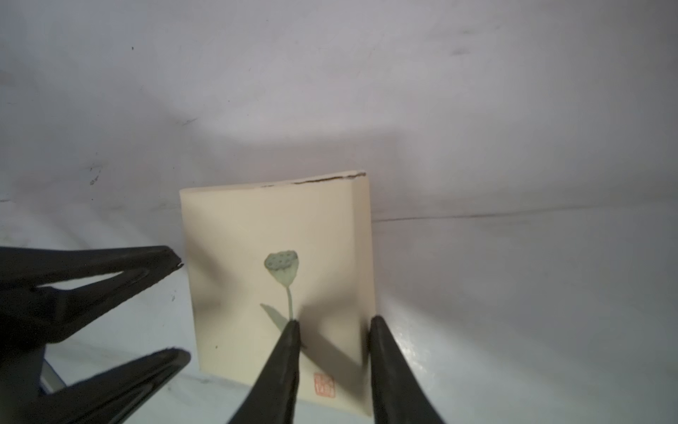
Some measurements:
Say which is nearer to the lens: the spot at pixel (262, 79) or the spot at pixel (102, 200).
The spot at pixel (262, 79)
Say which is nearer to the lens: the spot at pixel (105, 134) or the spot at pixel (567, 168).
The spot at pixel (567, 168)
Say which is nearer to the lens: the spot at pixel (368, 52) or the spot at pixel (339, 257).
The spot at pixel (339, 257)
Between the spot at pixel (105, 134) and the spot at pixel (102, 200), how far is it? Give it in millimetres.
Approx. 49 mm
